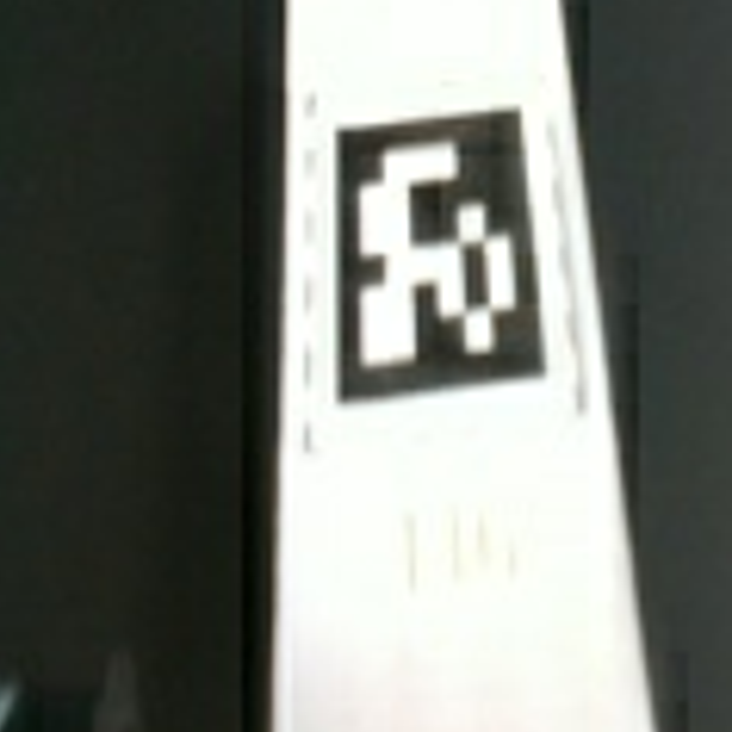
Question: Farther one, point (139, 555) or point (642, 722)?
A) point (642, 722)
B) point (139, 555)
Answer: B)

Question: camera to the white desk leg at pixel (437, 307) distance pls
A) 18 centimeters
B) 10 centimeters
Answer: B)

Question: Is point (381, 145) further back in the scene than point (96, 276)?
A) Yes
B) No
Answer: B)

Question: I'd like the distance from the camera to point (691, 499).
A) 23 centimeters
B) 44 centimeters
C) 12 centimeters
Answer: C)

